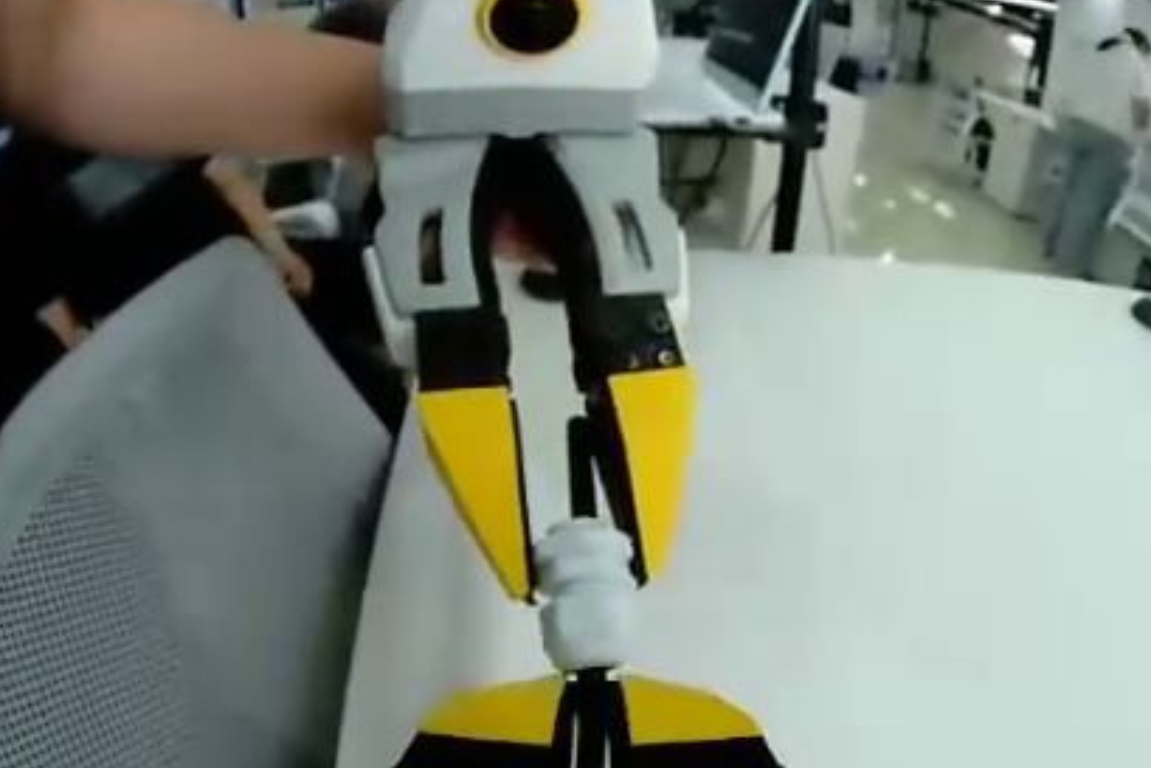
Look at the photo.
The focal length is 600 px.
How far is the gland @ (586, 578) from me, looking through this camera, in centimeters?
11.9 centimeters.
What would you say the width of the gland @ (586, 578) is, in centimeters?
2.1 centimeters.
